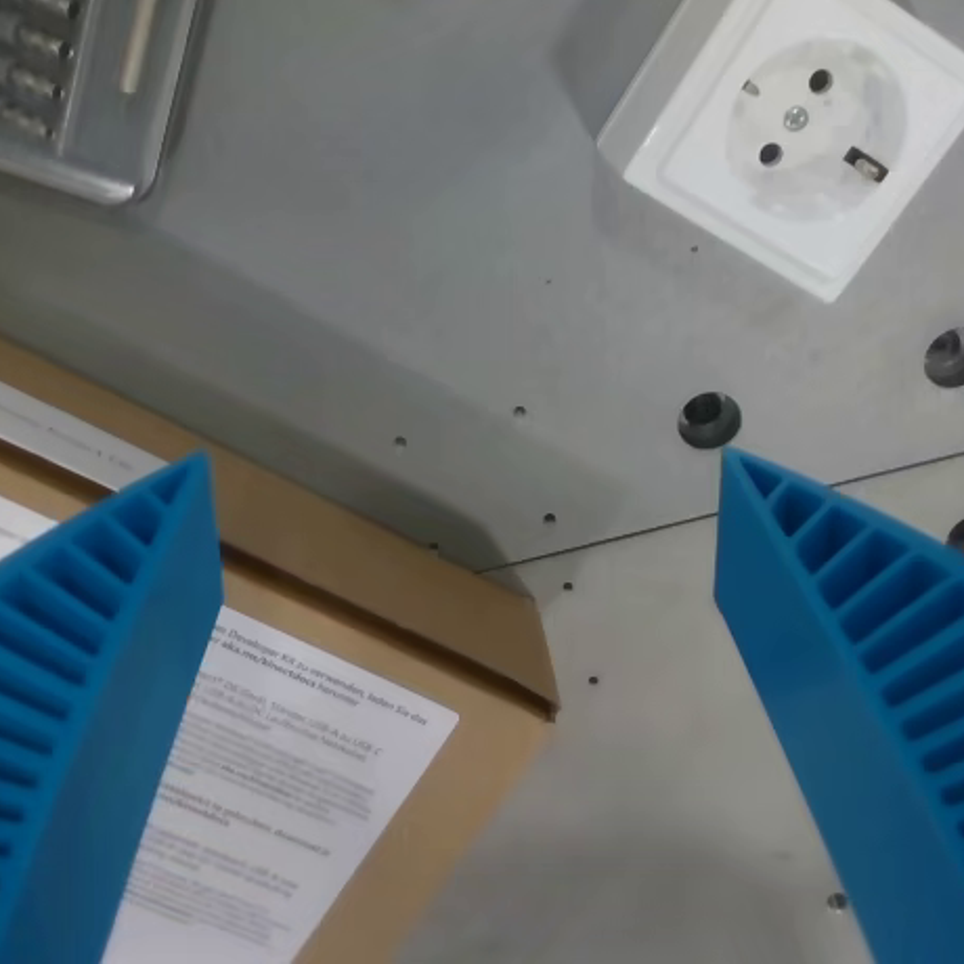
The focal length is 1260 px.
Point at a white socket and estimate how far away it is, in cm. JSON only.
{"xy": [793, 110], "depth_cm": 29.9}
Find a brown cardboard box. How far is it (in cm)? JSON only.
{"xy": [313, 571], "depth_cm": 33.4}
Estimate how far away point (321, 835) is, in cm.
36.0
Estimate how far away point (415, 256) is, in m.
0.349
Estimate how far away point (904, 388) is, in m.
0.368
